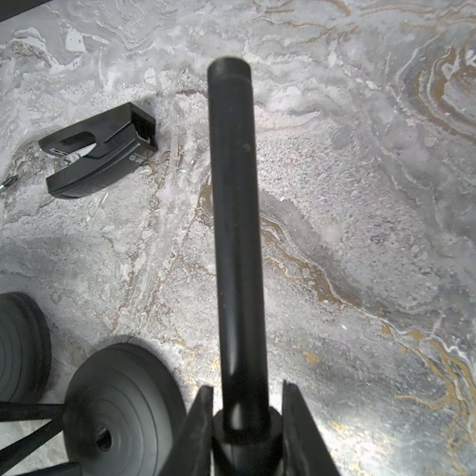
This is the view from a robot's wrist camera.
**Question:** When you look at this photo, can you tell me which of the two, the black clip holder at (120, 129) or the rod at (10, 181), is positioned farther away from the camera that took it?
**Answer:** rod

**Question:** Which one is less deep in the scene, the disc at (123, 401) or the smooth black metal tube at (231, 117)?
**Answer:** smooth black metal tube

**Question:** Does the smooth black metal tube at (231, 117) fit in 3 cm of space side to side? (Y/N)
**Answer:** Y.

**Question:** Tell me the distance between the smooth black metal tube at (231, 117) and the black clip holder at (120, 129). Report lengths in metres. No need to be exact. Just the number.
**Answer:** 0.17

